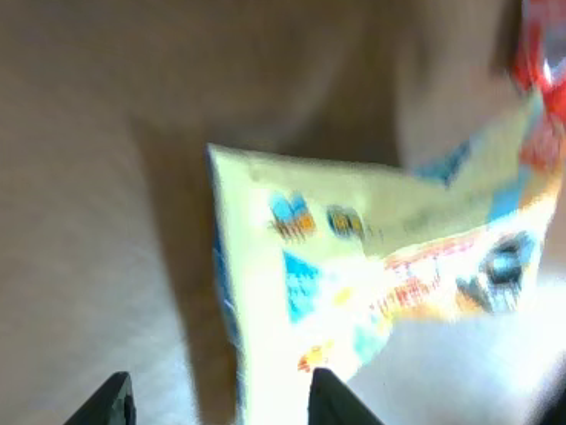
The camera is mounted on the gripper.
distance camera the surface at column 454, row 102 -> Maybe 356 mm.
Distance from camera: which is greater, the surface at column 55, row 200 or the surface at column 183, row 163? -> The surface at column 183, row 163 lies farther out.
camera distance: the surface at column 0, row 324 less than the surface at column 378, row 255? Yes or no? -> yes
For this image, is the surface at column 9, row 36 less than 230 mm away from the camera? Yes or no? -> yes
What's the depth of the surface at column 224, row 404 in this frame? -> The depth is 227 mm.
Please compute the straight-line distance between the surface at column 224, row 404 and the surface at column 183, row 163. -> That's roughly 113 mm.
